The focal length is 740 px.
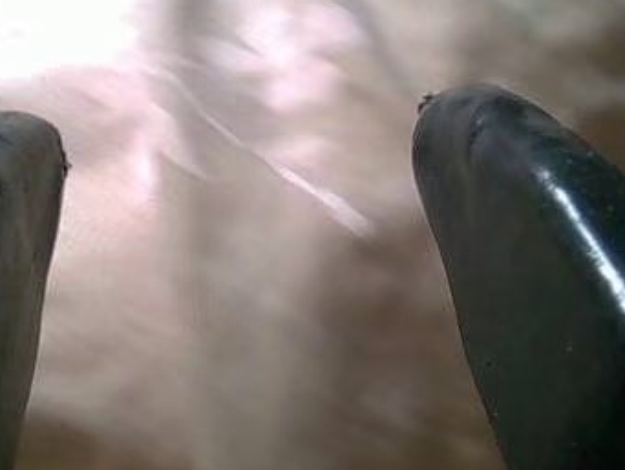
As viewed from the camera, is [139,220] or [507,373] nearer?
[507,373]

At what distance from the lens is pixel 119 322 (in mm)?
155

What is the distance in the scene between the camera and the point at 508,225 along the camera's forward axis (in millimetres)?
76

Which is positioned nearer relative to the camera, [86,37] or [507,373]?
[507,373]

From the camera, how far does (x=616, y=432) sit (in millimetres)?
63

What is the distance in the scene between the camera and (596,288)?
0.063 m

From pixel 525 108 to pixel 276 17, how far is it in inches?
5.27

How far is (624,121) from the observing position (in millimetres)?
202

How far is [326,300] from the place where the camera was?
0.529ft

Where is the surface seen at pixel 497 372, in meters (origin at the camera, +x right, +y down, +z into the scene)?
(0.020, 0.015, 0.082)

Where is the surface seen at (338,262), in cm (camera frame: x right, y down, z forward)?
(0.5, 0.6, 16.6)

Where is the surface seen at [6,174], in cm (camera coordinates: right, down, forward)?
(-3.1, -0.6, 7.1)

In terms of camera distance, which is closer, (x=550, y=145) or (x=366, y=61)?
(x=550, y=145)

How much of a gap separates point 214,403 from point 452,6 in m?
0.128

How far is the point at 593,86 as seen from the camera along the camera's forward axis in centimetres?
20.0

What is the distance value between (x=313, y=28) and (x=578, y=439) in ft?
0.515

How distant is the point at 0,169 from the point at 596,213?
0.184 feet

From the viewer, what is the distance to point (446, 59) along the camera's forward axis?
198 millimetres

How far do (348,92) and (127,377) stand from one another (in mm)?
92

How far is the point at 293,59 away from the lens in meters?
0.198

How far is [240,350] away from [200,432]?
0.73 inches

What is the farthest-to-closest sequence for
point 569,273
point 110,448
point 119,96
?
point 119,96
point 110,448
point 569,273

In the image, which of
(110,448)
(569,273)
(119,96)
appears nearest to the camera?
(569,273)
